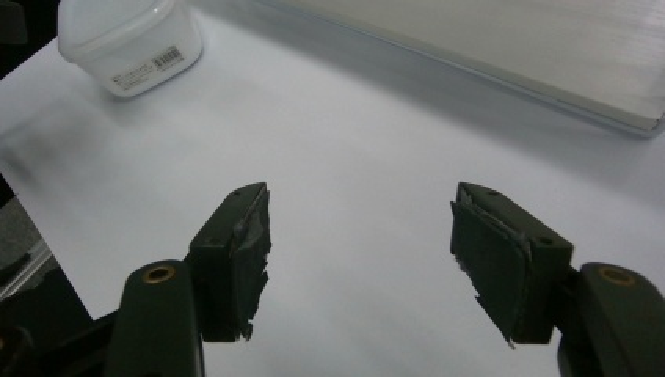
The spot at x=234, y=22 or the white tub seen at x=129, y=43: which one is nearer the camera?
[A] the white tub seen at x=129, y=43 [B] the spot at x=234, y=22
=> A
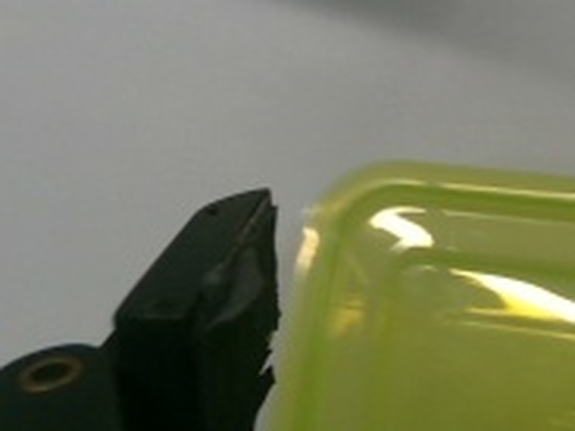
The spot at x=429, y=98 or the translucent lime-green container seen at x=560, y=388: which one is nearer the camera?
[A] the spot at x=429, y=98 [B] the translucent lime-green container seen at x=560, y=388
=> B
